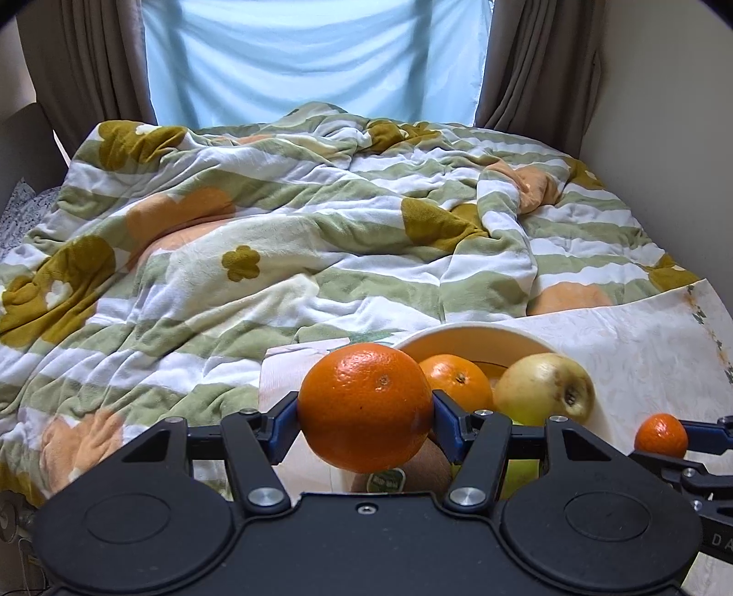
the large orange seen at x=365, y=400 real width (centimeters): 5.3
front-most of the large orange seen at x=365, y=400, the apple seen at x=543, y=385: large orange
